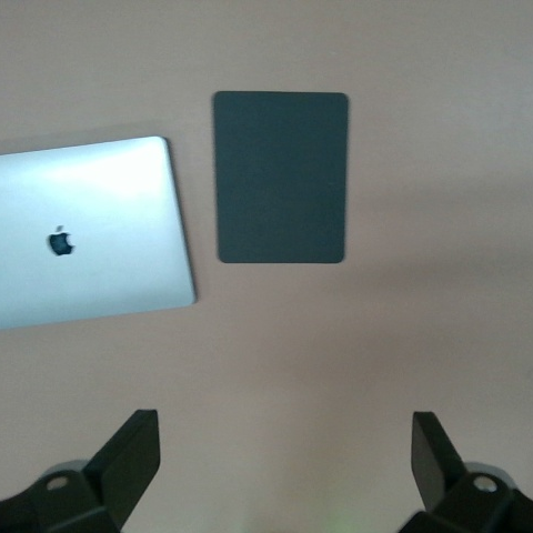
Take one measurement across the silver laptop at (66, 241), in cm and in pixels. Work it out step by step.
True size ~ 21.3 cm
Edges: (55, 149), (76, 319)
Size in pixels = sqrt((76 - 55)**2 + (319 - 149)**2) = 171 px
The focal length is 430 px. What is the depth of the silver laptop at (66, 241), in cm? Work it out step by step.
Depth = focal length * true size / size in pixels = 430 * 21.3 / 171 = 53.6 cm
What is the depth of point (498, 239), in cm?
56.7
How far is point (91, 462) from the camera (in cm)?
12.0
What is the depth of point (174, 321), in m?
0.569
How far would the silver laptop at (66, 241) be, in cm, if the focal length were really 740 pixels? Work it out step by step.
Depth = focal length * true size / size in pixels = 740 * 21.3 / 171 = 92.2 cm
